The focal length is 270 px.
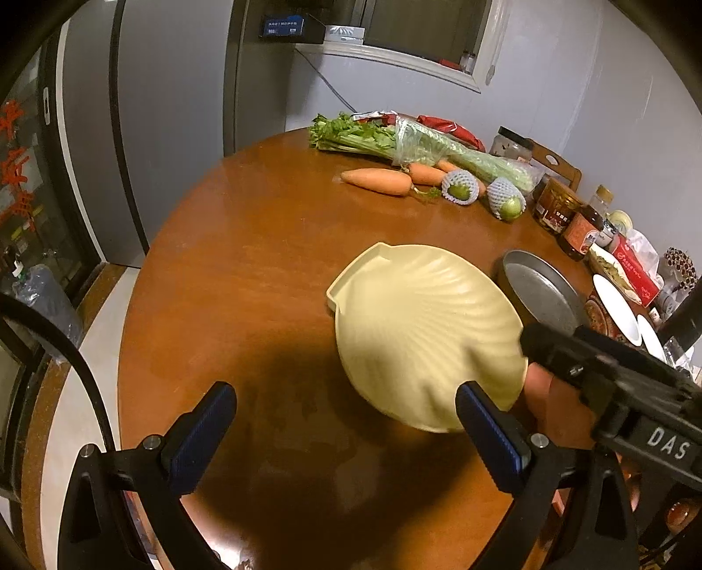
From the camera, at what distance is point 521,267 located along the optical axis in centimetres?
27.4

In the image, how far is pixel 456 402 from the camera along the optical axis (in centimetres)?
10.8

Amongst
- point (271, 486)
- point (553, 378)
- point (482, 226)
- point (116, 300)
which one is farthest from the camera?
point (116, 300)

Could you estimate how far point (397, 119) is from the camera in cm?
33.9

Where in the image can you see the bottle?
[581, 229]

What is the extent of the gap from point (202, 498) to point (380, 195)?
0.35m

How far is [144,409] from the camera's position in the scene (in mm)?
117

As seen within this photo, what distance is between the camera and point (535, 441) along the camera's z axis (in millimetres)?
61

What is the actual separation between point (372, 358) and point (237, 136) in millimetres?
884

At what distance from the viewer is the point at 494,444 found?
0.235ft

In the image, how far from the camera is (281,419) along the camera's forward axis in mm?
135

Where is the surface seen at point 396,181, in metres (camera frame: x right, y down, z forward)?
(0.060, -0.155, 0.306)

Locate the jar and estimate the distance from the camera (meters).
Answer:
(556, 210), 0.370 meters

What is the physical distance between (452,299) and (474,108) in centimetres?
138.1

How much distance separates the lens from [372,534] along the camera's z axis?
10.1 cm

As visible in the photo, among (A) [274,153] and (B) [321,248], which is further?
(A) [274,153]

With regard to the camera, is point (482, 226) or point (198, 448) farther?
point (482, 226)

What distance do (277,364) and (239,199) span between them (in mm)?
203

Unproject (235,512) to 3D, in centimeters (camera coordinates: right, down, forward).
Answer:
(-5.6, 10.3, 9.7)
